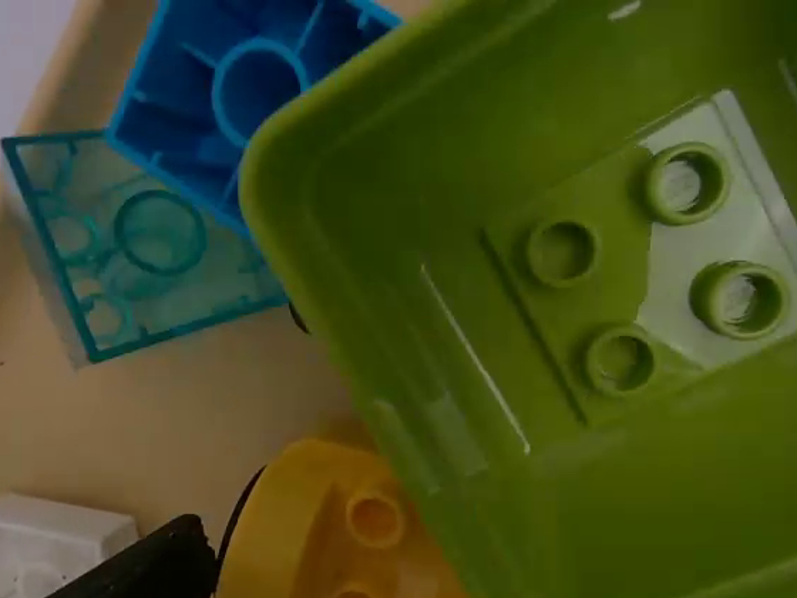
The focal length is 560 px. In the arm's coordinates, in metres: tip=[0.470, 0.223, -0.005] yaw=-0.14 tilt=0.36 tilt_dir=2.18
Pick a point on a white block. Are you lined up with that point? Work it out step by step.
White block: pixel (50, 547)
Where the gripper would land: (434, 548)
Offset right in the image: about -0.076 m
Offset up in the image: about -0.008 m
Image right, in the arm's axes = (cos(yaw), sin(yaw)) = (cos(-0.14), sin(-0.14)) = (0.990, -0.140)
Image up, in the arm's axes = (-sin(yaw), cos(yaw)) = (0.140, 0.990)
Move = offset right * image right + offset up * image up = -0.076 * (0.990, -0.140) + (-0.008) * (0.140, 0.990) = (-0.076, 0.003) m
Target = tip + move = (0.470, 0.223) + (-0.076, 0.003) = (0.394, 0.226) m
Length of the move = sqrt((-0.076)^2 + 0.003^2) = 0.076 m
Lined up (within 0.02 m)? 0.076 >= 0.02, so no
